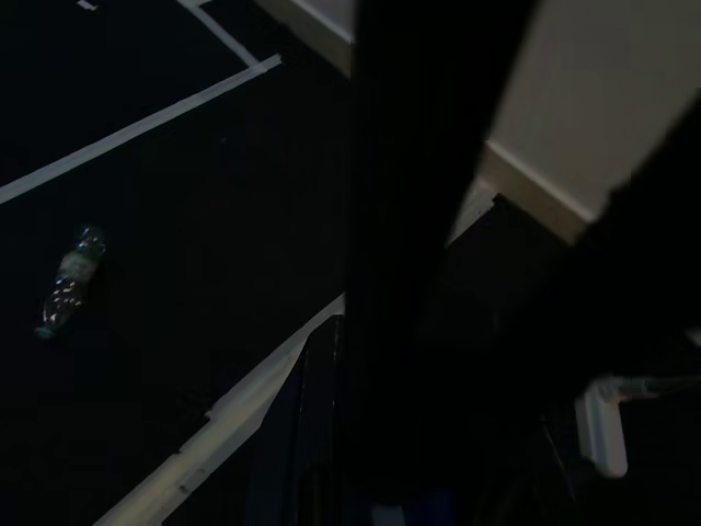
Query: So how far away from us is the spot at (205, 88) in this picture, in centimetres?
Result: It's 93.6 cm away.
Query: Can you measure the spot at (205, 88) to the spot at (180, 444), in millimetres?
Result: That's roughly 703 mm.
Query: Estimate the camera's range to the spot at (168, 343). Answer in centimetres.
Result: Close to 68.0 cm.
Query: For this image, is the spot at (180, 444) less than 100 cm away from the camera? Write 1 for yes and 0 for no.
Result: 1
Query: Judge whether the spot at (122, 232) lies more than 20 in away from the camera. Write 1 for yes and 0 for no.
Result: 1
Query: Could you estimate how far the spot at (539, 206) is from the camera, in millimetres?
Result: Maybe 871 mm.
